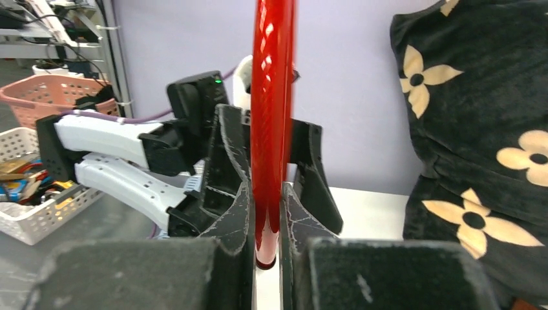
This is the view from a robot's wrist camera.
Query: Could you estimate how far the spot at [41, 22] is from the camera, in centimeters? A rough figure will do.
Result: ~58 centimeters
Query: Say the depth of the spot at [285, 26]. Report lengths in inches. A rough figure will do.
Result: ~4 inches
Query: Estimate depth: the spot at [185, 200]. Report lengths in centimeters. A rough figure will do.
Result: ~47 centimeters
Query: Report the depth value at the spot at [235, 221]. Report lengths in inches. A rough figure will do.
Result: ~4 inches
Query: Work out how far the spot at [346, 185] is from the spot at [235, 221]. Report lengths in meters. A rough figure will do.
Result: ~0.76 meters
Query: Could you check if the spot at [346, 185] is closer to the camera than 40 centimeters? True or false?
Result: false
